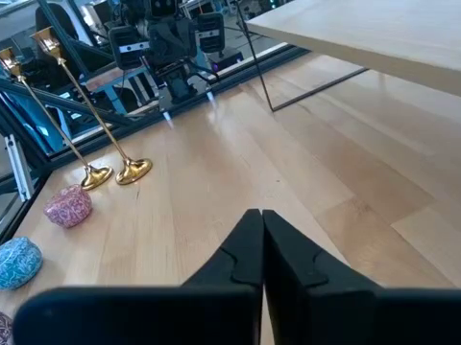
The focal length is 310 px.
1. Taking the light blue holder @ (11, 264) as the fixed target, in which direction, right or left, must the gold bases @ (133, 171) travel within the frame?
Left
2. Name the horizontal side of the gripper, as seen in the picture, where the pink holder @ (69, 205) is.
Left
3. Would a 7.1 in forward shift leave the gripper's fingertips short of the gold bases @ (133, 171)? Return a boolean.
True
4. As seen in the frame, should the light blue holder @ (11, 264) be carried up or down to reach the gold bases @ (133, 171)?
Up
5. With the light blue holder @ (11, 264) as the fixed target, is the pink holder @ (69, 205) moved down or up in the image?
Down
